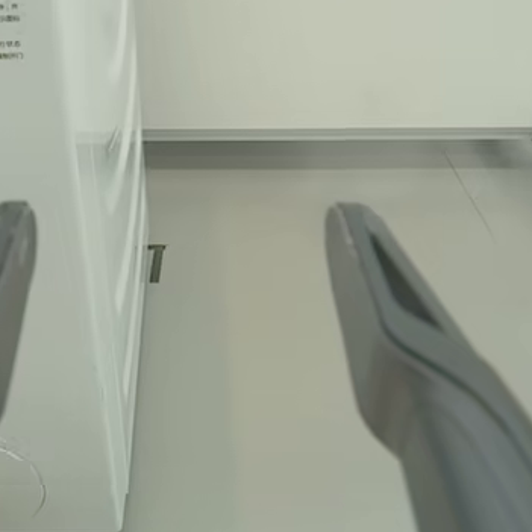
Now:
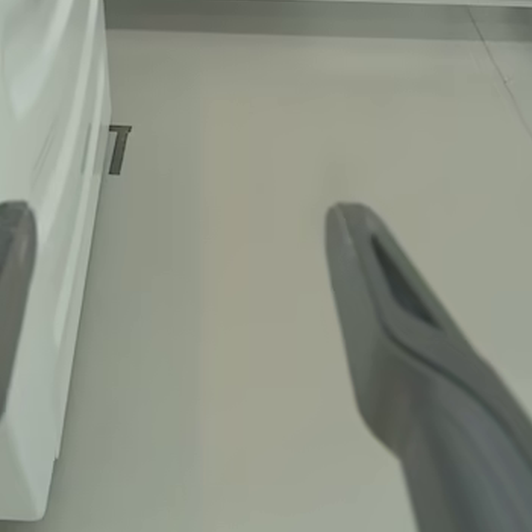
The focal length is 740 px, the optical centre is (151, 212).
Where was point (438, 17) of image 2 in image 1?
[416, 151]
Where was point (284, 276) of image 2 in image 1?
[300, 356]
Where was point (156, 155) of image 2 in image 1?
[191, 269]
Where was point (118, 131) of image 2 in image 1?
[156, 249]
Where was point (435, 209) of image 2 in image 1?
hidden
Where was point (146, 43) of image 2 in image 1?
[179, 180]
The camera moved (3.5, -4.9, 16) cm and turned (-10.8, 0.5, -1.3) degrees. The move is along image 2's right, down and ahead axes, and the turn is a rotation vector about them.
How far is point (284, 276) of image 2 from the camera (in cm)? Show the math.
In image 1: (300, 356)
Lens distortion: small
Corrected for the turn = (300, 356) rotated by (10.8, -0.5, 1.3) degrees = (289, 218)
Shift in y = 218 - 276 = -58 px
Pixels from centre = 218 - 212 = 6 px
Depth = (focal length · move down - pixels from centre · move ahead) / shift = (740 · (-4.9) - 6 · 16) / (-58) = (-3626 - 96) / (-58) = -3722 / (-58) = 64.2 cm
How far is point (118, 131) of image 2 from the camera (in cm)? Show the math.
In image 1: (156, 249)
Lens distortion: small
Corrected for the turn = (156, 249) rotated by (10.8, -0.5, 1.3) degrees = (150, 109)
Shift in x = 150 - 118 = 32 px
Pixels from centre = 150 - 151 = -1 px
Depth = (focal length · move right - pixels from centre · move ahead) / shift = (740 · 3.5 - (-1) · 16) / 32 = (2590 - (-16)) / 32 = 2606 / 32 = 81.4 cm
